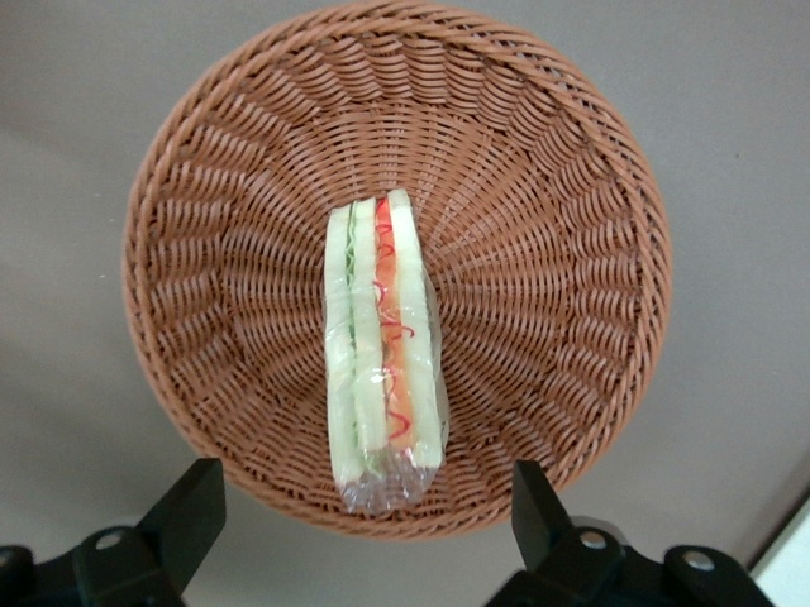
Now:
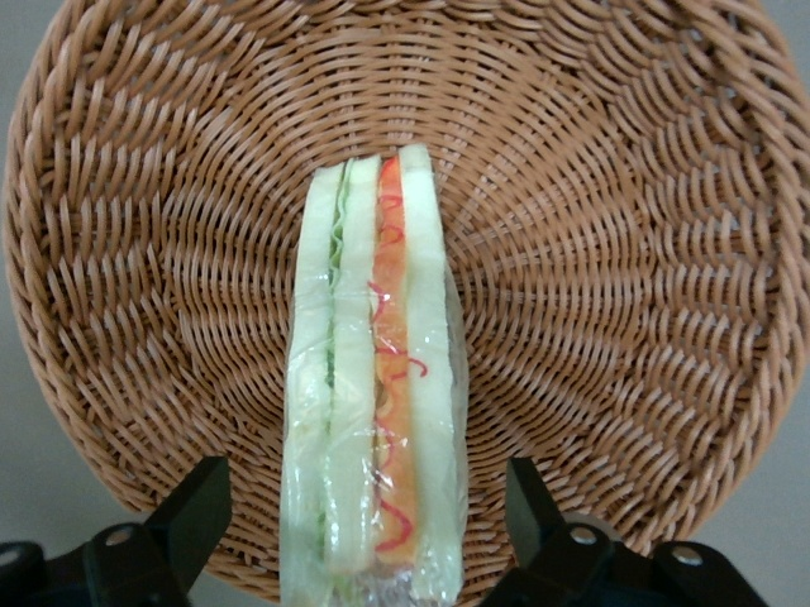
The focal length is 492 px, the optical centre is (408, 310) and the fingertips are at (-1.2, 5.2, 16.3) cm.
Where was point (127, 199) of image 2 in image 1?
[199, 238]
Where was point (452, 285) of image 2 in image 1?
[428, 280]
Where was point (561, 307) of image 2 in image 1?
[509, 294]
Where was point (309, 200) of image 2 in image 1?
[329, 231]
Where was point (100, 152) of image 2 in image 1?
[184, 207]
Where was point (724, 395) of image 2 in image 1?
[621, 344]
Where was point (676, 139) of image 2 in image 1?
[572, 174]
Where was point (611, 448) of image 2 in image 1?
[556, 395]
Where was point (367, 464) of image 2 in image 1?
[380, 388]
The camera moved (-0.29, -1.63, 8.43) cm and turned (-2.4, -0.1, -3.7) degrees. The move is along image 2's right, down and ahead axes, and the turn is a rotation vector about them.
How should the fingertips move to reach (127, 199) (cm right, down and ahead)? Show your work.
In image 1: (199, 238)
Lens distortion: small
With the camera's turn undone = (199, 238) rotated by (2.4, 0.1, 3.7) degrees = (204, 203)
Parallax in x = 204 - 127 = 77 px
Pixels from centre = 204 - 408 = -204 px
Depth = (focal length * move right - pixels from centre * move ahead) / parallax = (492 * (-0.29) - (-204) * 8.43) / 77 = (-142.68 - (-1719.72)) / 77 = 1577.04 / 77 = 20.5 cm
Right of the camera = (x - centre x) * depth / focal length = (127 - 408) * 20.5 / 492 = -11.7 cm
Down from the camera = (y - centre y) * depth / focal length = (199 - 310) * 20.5 / 492 = -4.6 cm
Offset = (right, down, depth) - fingertips = (-11.7, -4.6, 20.5) - (-1.2, 5.2, 16.3) = (-10.5, -9.8, 4.2) cm
Would closing now pinch that exact spot? no
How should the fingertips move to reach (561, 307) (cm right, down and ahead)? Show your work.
In image 1: (509, 294)
Lens distortion: small
With the camera's turn undone = (509, 294) rotated by (2.4, 0.1, 3.7) degrees = (512, 280)
Parallax in x = 512 - 561 = -49 px
Pixels from centre = 512 - 408 = 104 px
Depth = (focal length * move right - pixels from centre * move ahead) / parallax = (492 * (-0.29) - 104 * 8.43) / (-49) = (-142.68 - 876.72) / (-49) = -1019.4 / (-49) = 20.8 cm
Right of the camera = (x - centre x) * depth / focal length = (561 - 408) * 20.8 / 492 = 6.5 cm
Down from the camera = (y - centre y) * depth / focal length = (307 - 310) * 20.8 / 492 = -0.1 cm
Offset = (right, down, depth) - fingertips = (6.5, -0.1, 20.8) - (-1.2, 5.2, 16.3) = (7.7, -5.3, 4.5) cm
Would closing now pinch that exact spot? no
